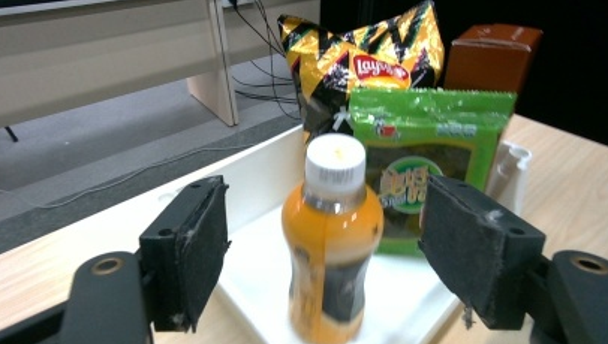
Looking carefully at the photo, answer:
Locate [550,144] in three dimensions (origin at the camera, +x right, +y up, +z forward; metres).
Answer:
(0.348, 0.039, 0.462)

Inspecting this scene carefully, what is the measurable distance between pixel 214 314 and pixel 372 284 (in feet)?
0.449

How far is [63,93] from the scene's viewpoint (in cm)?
117.4

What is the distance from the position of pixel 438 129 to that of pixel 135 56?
1.341 meters

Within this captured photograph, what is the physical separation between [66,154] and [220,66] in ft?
2.797

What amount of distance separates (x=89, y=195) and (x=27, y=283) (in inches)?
47.58

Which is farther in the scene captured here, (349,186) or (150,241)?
(349,186)

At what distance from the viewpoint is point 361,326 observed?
0.847 ft

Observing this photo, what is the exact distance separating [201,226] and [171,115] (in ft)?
6.339

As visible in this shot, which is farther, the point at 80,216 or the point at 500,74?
the point at 80,216

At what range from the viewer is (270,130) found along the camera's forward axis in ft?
5.640

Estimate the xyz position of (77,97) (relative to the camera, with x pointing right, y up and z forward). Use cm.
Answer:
(-85.6, 28.0, 120.8)

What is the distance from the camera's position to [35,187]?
52.91 inches

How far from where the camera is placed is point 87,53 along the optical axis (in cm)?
116.2

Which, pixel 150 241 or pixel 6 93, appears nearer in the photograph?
pixel 150 241

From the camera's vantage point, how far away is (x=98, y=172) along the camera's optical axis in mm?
1428

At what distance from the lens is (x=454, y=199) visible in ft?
0.277

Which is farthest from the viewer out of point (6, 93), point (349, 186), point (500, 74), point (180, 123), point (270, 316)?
point (180, 123)

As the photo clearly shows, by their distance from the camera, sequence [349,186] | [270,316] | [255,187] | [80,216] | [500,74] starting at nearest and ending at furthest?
[349,186] < [500,74] < [270,316] < [255,187] < [80,216]

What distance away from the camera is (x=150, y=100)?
78.13 inches

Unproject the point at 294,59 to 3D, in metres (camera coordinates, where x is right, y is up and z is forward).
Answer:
(-0.008, 0.098, 0.282)

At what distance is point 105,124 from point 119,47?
0.700 metres

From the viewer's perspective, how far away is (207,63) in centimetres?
146.4
